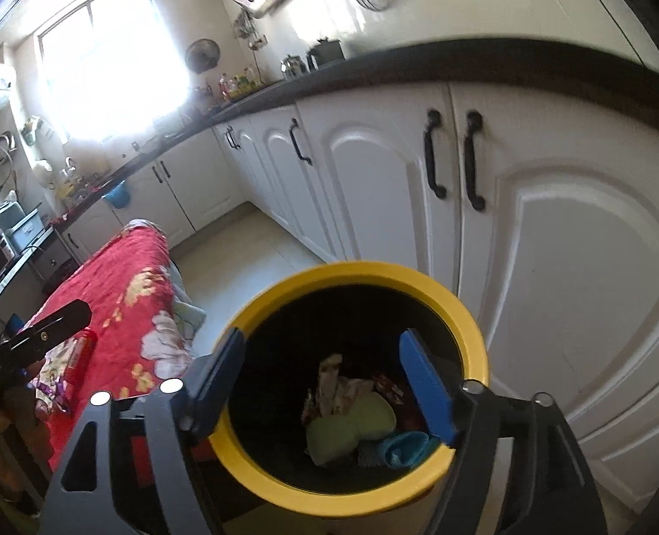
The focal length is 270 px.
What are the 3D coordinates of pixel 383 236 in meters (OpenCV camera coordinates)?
(0.114, -0.066, 0.559)

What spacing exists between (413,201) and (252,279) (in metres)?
1.00

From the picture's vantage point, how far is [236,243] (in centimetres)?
154.7

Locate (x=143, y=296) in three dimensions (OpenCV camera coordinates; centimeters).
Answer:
(-24.9, 4.0, 29.6)

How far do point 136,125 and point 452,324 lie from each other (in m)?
2.38

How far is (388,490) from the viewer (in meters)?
0.14

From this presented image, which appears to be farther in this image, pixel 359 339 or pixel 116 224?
pixel 116 224

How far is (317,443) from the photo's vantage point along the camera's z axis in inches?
12.87

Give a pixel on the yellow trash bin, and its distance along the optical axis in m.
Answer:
(473,340), 0.210 m

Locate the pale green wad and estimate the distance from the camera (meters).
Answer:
(350, 428), 0.332 meters

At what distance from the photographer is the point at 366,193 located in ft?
1.70

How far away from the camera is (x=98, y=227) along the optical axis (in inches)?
48.42

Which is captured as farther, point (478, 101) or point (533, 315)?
point (533, 315)

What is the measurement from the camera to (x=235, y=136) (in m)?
1.13

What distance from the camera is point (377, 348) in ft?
1.24

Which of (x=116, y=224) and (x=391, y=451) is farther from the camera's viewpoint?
(x=116, y=224)

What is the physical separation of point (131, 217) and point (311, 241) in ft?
4.11

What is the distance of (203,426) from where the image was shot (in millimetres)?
62

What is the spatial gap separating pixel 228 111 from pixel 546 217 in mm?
1094
